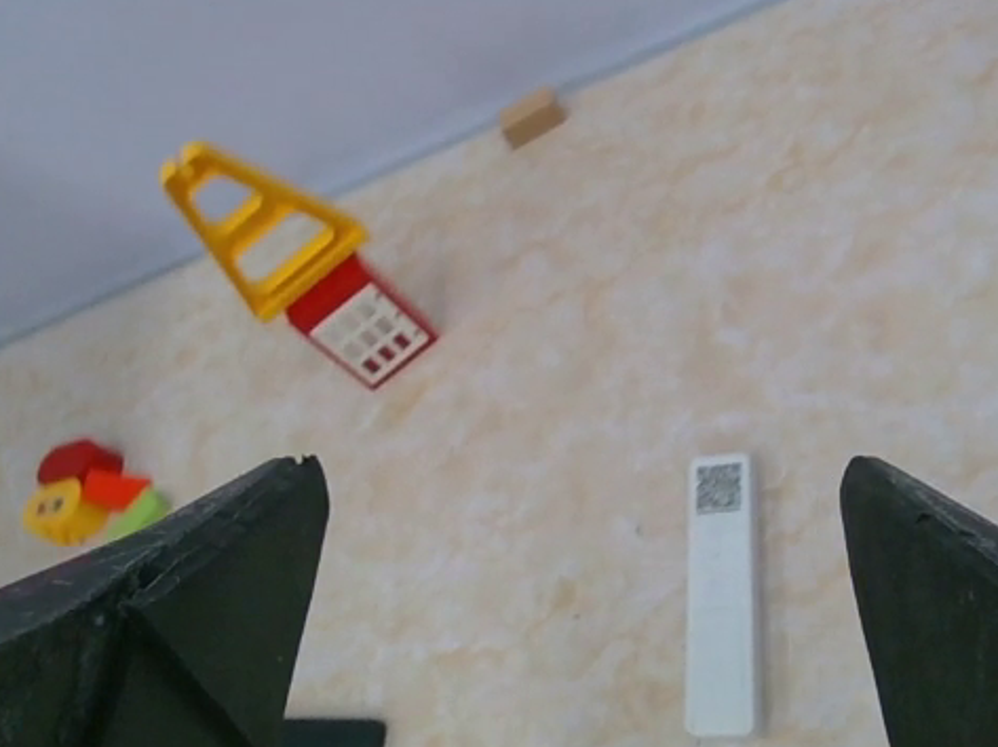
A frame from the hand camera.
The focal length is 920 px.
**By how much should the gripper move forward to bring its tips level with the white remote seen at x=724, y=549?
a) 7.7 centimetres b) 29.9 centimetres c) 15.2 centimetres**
c)

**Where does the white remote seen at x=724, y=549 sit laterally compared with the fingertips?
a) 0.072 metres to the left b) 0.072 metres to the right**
b)

